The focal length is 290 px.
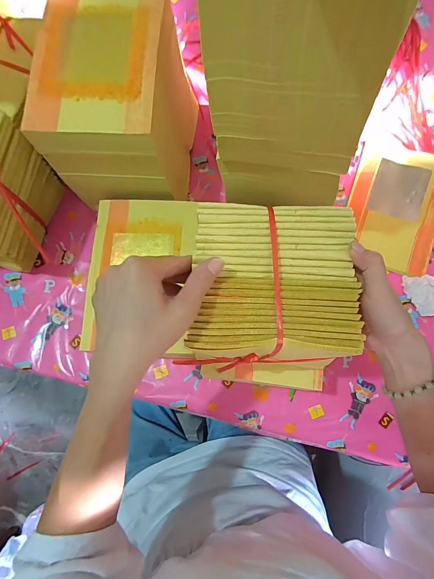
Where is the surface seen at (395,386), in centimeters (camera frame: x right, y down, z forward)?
(19.6, 10.7, 29.4)

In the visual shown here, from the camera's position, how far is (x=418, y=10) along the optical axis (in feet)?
2.076

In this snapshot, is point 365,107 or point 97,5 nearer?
point 365,107

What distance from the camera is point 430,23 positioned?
621 millimetres

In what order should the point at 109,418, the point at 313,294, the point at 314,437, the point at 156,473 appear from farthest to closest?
the point at 156,473, the point at 314,437, the point at 313,294, the point at 109,418

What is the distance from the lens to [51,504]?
10.02 inches

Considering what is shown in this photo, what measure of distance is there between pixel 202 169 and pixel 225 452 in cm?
53.1

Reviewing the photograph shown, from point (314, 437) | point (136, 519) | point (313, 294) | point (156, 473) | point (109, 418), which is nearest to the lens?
point (109, 418)

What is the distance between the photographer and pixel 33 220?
0.492 meters

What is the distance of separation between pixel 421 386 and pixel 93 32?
1.928 feet

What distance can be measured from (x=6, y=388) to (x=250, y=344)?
1333mm

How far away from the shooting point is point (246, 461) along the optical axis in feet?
1.695

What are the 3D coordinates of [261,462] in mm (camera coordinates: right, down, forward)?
(86, 325, 510)

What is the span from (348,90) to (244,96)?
0.099 metres

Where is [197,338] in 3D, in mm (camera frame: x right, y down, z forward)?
(-16, 46, 263)

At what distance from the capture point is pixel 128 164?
437 millimetres

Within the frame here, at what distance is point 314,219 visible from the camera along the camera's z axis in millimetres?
298

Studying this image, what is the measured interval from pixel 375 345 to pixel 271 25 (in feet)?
0.983

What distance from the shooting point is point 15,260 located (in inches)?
18.66

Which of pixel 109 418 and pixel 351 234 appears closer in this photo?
pixel 109 418

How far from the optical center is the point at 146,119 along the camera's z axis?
1.291 feet

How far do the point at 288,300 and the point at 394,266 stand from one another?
0.313 metres

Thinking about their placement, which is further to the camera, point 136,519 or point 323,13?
point 136,519
